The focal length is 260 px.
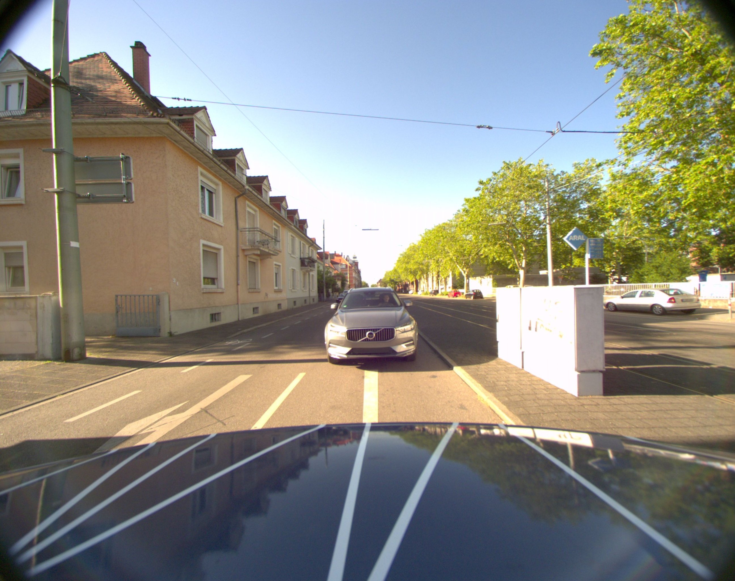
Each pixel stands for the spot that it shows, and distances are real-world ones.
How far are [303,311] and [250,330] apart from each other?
9544mm

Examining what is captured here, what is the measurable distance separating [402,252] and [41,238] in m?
74.6

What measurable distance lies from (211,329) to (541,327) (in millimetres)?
12425

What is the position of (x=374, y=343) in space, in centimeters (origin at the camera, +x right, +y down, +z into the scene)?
(10, 94, 488)

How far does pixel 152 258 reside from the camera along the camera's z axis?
30.2ft

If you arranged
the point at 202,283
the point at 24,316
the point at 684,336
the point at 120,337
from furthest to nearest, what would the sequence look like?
the point at 202,283, the point at 120,337, the point at 684,336, the point at 24,316

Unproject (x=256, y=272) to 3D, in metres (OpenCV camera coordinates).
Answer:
(-7.27, -1.35, 16.70)

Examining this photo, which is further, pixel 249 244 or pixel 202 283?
pixel 249 244

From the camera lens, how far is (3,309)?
5.79 m

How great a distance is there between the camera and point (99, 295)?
9232 millimetres

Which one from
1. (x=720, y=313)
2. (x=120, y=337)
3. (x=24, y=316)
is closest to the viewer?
(x=24, y=316)

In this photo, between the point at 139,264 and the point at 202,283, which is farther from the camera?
the point at 202,283

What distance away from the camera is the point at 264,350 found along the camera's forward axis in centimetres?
787

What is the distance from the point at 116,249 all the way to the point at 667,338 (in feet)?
58.7

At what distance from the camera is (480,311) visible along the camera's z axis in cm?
1637

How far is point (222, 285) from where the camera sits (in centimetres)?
1262

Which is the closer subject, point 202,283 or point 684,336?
point 684,336

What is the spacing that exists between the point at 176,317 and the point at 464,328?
1076 centimetres

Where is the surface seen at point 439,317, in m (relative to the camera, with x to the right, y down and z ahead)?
(3.89, 1.31, 14.22)

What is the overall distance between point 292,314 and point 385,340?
15.0 m

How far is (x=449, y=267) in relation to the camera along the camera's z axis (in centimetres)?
5075

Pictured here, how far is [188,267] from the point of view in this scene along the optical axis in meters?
10.3

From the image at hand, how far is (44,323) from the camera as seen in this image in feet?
19.0
